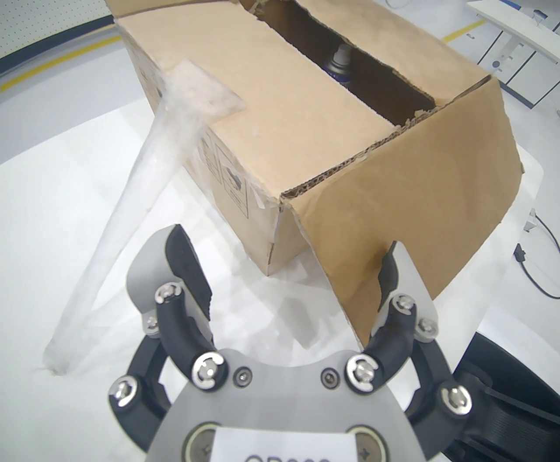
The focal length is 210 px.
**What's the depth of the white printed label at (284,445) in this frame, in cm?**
4.4 centimeters

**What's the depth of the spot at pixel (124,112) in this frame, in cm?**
32.5 centimeters

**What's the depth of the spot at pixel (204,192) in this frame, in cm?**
27.0 centimeters

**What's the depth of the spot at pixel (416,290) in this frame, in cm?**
9.4 centimeters

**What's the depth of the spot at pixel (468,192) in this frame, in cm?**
18.0 centimeters

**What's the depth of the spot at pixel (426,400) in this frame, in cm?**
6.3 centimeters

